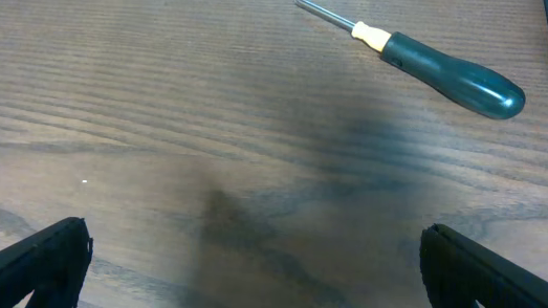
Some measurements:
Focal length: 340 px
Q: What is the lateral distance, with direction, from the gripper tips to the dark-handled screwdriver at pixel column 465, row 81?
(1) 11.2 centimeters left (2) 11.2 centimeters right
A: (2) 11.2 centimeters right
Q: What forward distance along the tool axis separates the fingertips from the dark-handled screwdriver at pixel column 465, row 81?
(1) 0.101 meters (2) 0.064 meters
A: (1) 0.101 meters
